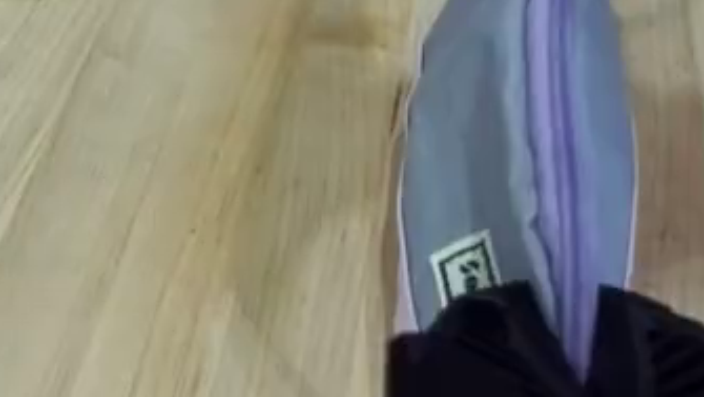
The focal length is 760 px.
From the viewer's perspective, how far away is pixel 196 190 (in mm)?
305

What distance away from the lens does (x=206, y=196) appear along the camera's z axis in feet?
0.997

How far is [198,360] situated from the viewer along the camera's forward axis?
26.4 cm

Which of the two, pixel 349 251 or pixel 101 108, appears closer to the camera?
pixel 349 251

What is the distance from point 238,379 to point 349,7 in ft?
0.629

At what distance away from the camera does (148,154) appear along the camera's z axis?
31.4 centimetres

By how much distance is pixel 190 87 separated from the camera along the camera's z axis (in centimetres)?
33.6

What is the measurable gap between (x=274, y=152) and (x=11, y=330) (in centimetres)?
12.0

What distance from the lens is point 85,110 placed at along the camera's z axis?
12.84 inches

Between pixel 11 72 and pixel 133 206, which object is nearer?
pixel 133 206

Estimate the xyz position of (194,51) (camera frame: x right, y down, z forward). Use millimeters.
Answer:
(-70, -65, 349)

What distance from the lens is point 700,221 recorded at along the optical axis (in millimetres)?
307

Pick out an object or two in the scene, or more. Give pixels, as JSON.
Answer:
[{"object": "bag", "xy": [522, 133]}]

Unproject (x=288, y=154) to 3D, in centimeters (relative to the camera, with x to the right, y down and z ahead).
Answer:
(-2.6, -1.8, 31.8)

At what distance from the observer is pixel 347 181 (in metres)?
0.311

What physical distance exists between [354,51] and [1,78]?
0.502ft

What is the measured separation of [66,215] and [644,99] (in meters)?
0.251

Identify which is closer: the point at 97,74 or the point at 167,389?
the point at 167,389
